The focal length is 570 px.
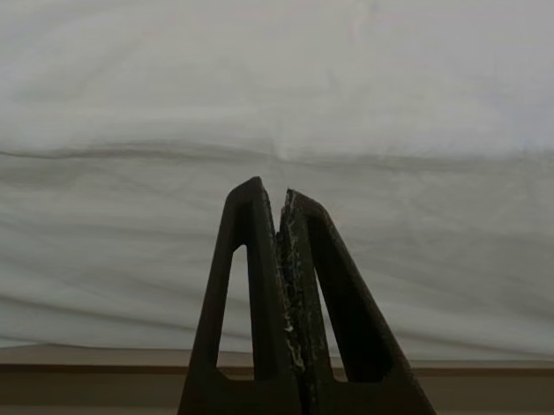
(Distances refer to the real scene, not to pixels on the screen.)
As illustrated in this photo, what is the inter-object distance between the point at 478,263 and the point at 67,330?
12.56 inches

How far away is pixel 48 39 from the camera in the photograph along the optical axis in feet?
1.198

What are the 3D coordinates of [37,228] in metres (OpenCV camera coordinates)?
(-0.166, 0.014, 0.385)

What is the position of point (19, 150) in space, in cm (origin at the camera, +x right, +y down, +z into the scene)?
(-16.1, -3.6, 34.9)

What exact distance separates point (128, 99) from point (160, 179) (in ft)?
0.175

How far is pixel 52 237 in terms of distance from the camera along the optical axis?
1.274ft

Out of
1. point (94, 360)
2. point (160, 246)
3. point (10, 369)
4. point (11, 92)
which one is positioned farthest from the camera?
point (10, 369)

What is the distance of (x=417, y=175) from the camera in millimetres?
368

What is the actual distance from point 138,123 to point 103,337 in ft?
0.660

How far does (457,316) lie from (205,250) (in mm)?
201

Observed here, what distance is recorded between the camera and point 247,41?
0.374m

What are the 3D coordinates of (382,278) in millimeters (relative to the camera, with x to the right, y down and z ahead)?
(74, 51, 417)

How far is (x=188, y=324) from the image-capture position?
0.446 metres

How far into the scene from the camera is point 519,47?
390 millimetres

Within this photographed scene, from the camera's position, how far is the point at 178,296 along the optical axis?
0.420 m

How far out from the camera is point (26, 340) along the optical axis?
468mm

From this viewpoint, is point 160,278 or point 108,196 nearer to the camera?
point 108,196

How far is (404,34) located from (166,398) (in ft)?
1.935

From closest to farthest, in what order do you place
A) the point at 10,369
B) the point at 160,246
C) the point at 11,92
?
the point at 11,92, the point at 160,246, the point at 10,369

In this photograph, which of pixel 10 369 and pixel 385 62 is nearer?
pixel 385 62

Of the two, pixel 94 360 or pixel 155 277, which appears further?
pixel 94 360

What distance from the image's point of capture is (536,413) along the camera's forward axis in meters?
0.769

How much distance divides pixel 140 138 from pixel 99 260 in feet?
0.337
